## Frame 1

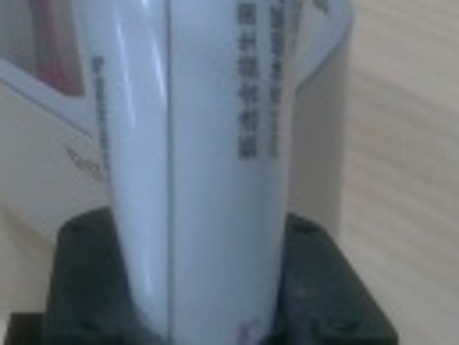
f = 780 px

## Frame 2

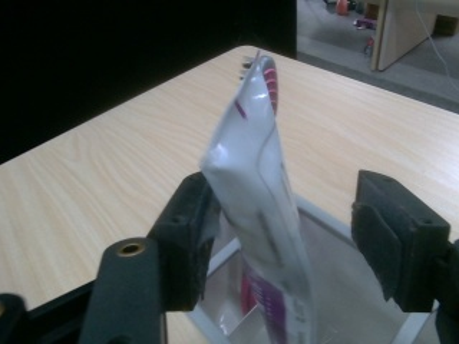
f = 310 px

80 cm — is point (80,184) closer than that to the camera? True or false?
true

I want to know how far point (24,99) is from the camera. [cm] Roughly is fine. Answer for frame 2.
Somewhere near 51 cm.

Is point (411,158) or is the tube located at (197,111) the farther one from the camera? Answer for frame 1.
Farther: point (411,158)

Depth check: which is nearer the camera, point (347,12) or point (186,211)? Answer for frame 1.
Closer: point (186,211)

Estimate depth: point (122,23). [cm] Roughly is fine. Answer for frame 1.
Somewhere near 8 cm.

